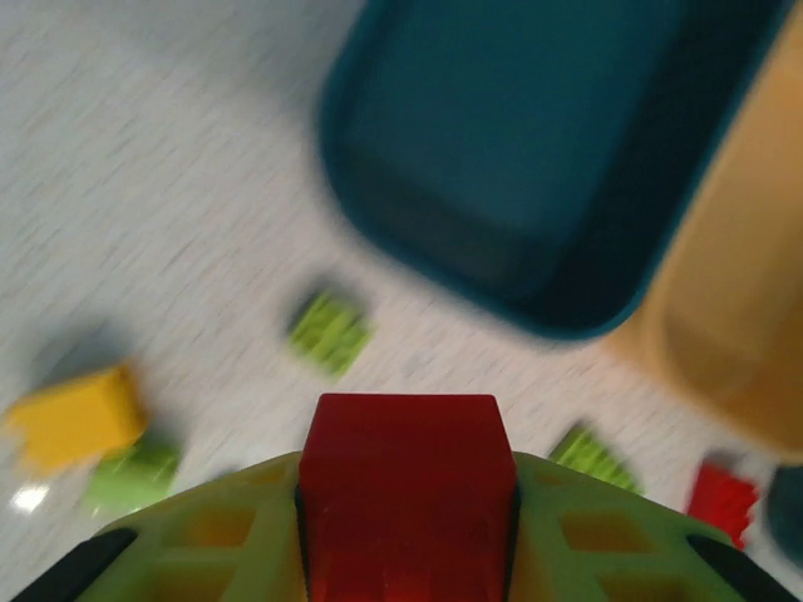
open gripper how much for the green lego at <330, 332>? Best guess: 0.032 m.
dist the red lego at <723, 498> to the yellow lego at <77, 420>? Straight line: 0.362 m.
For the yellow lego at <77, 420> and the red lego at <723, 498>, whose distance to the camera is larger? The red lego lies farther out.
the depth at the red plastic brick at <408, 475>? I'd say 0.072 m.
